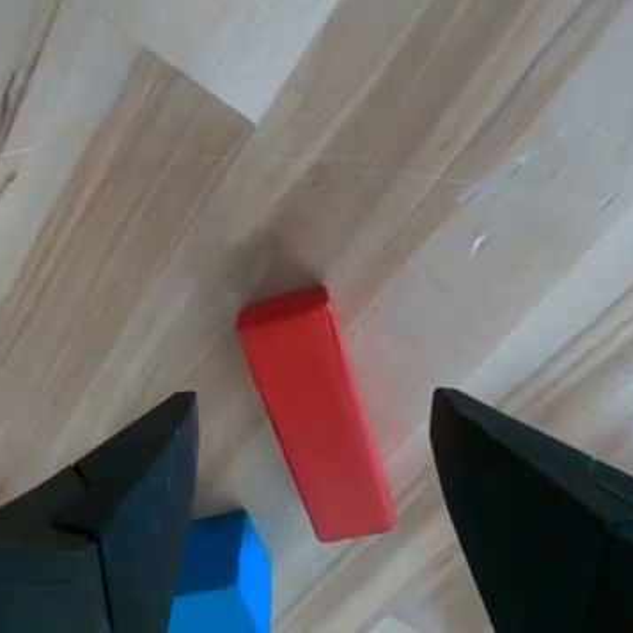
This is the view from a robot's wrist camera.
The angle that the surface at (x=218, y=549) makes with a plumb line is 2 degrees.
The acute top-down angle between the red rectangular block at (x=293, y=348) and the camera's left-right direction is 74 degrees.
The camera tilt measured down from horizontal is 65 degrees.
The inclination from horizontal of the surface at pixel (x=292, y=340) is 3 degrees.
